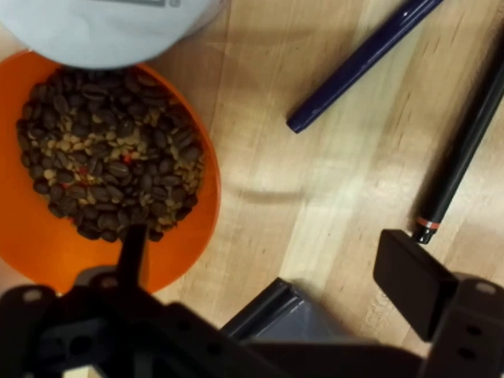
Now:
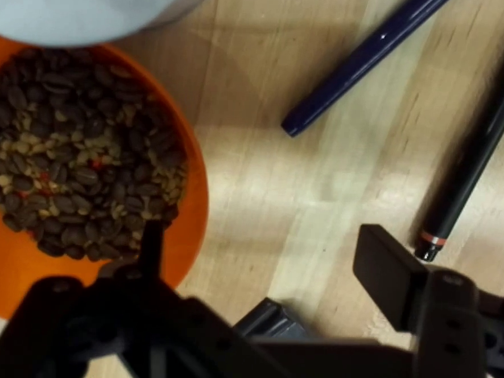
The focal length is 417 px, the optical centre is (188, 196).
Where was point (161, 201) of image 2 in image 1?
[182, 190]
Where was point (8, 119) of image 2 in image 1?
[53, 122]
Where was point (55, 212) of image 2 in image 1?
[92, 200]
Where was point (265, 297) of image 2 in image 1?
[277, 277]
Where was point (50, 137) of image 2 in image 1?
[88, 137]
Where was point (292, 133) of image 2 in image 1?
[296, 130]
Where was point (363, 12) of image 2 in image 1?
[356, 25]
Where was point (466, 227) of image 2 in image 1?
[459, 214]
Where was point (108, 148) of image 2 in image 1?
[136, 146]
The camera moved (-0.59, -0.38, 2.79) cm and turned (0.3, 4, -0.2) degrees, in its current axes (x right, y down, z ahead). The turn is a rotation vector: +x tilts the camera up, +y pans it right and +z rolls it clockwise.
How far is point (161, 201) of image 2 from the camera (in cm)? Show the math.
In image 1: (182, 190)
Lens distortion: small
With the camera's turn undone = (182, 190) rotated by (-0.3, -4, 0.2) degrees = (153, 192)
Disparity in y = 192 - 201 = -9 px, too small to triangulate
Estimated depth ≈ 18.3 cm
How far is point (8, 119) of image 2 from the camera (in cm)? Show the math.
In image 1: (53, 122)
Lens distortion: small
With the camera's turn undone = (53, 122) rotated by (-0.3, -4, 0.2) degrees = (20, 122)
Disparity in x = 20 - 8 = 12 px
Pixels from centre = 20 - 188 = -168 px
Depth = (focal length * move right - pixels from centre * move ahead) / disparity = (417 * (-0.59) - (-168) * 2.79) / 12 = (-246.03 - (-468.72)) / 12 = 222.69 / 12 = 18.6 cm
